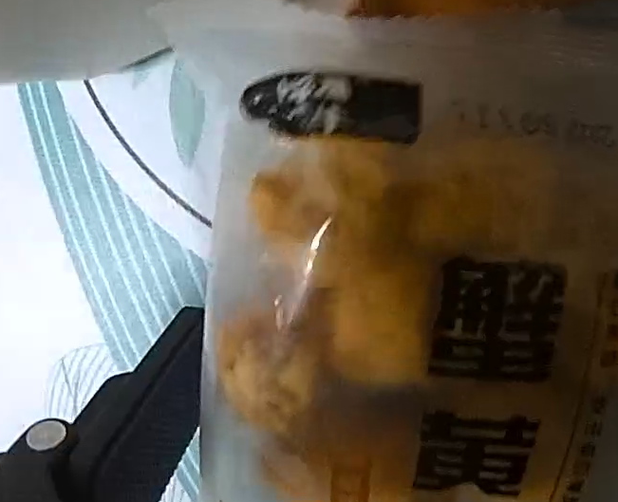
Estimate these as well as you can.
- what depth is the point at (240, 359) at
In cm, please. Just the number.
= 8.8
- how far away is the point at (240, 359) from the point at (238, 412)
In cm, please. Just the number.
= 0.9
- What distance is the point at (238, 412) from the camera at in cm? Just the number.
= 9.0
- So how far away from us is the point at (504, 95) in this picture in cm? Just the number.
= 7.2
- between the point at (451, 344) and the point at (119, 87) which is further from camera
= point at (119, 87)
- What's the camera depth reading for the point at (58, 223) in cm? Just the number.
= 13.4
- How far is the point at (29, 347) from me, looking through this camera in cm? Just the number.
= 14.3
